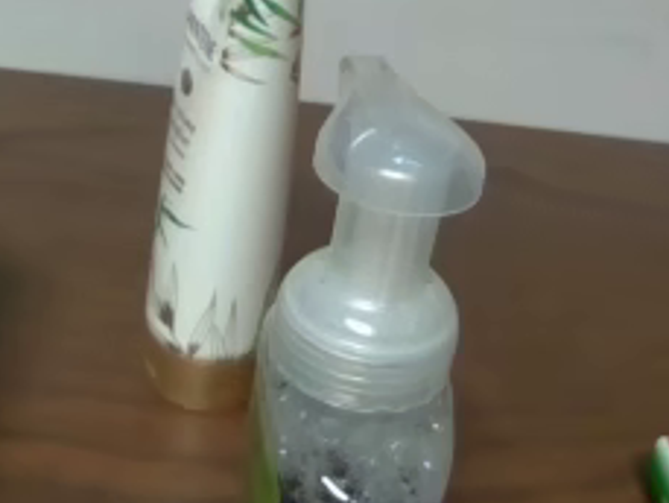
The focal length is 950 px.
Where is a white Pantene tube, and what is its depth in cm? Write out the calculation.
Pixel: (241, 62)
Opposite edges: (172, 95), (294, 113)
Size in the image = sqrt((294 - 172)^2 + (113 - 95)^2) = 123 px
True size ≈ 4.0 cm
Depth = focal length * true size / size in the image = 950 * 4.0 / 123 = 30.9 cm
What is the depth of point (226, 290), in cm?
33.2
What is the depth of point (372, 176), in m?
0.190
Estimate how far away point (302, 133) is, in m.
0.581
